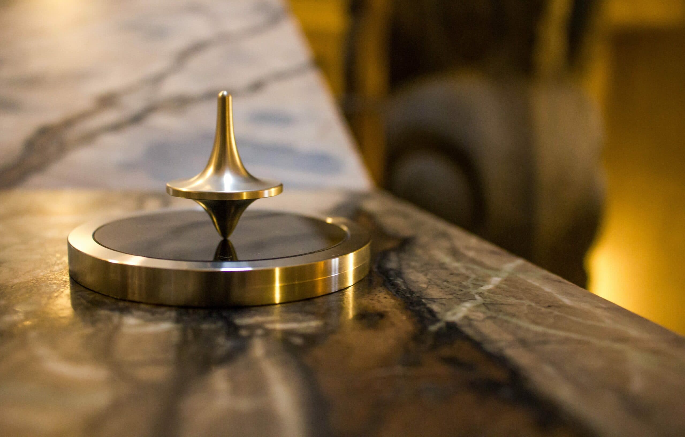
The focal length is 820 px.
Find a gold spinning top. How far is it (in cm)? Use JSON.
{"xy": [224, 177], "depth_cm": 20.5}
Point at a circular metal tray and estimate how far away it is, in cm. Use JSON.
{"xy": [214, 260], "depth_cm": 19.0}
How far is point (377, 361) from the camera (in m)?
0.161
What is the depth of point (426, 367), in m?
0.160
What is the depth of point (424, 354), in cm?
16.5
